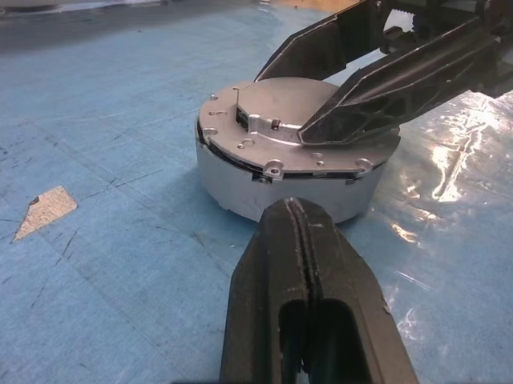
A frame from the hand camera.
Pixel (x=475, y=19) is 8.4 centimeters above the work surface.
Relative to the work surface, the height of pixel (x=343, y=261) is 5.0 centimeters.
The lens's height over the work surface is 10.2 centimeters.
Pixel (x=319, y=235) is 4.9 centimeters above the work surface.
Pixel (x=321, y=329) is 4.3 centimeters above the work surface.
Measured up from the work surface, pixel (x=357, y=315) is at 5.0 centimeters.
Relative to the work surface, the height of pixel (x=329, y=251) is 5.0 centimeters.
